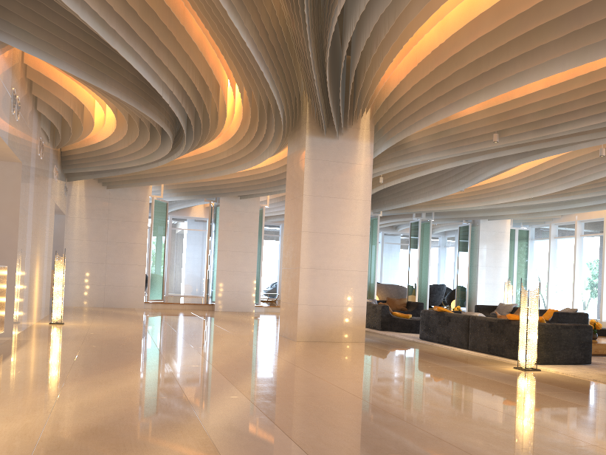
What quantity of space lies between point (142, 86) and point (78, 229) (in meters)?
10.7

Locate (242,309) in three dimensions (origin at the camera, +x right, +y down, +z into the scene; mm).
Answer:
(-1889, 2556, 20489)

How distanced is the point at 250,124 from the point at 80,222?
8624mm

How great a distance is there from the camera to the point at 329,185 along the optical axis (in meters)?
11.4

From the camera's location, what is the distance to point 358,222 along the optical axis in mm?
11497

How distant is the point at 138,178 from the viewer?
18.5 m

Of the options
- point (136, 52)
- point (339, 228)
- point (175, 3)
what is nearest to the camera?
point (175, 3)

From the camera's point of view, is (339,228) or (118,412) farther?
(339,228)

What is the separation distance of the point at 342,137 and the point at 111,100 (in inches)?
153

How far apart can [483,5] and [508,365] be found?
4.67 metres

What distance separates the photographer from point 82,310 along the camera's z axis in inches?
690

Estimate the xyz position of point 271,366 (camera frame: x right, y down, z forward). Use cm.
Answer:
(-37, 164, 765)

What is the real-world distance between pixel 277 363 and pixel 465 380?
7.48ft

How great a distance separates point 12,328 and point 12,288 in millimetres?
593

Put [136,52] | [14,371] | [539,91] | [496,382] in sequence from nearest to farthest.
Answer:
1. [14,371]
2. [496,382]
3. [136,52]
4. [539,91]

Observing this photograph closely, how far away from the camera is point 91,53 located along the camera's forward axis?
8.63 meters

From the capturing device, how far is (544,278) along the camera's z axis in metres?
23.4

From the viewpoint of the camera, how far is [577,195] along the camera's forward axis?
16742 millimetres

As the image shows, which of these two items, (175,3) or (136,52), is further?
(136,52)

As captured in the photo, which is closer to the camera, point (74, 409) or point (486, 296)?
point (74, 409)

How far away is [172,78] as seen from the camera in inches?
369

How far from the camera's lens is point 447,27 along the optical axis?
7.72 m

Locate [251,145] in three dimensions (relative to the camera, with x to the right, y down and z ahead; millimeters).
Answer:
(-1064, -1699, 13833)
